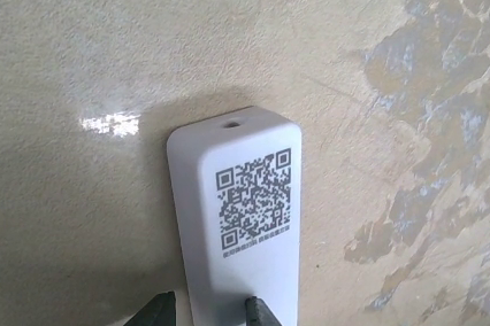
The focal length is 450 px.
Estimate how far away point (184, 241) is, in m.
0.137
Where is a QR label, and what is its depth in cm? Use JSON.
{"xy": [253, 189], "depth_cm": 12.5}
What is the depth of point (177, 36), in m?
0.114
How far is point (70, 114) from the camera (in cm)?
10.8
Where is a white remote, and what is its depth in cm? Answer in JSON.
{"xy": [235, 163], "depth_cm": 11.7}
